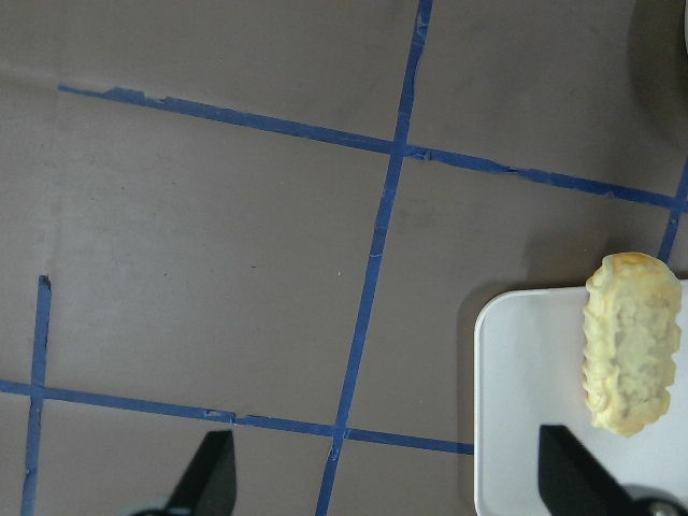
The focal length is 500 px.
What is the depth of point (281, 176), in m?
0.38
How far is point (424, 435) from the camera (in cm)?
42.6
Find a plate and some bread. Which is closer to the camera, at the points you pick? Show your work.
Plate: pixel (529, 330), depth: about 41.1 cm
Bread: pixel (631, 309), depth: about 36.5 cm
Compare the depths: 36.5 < 41.1
Answer: bread
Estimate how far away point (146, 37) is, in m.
0.35
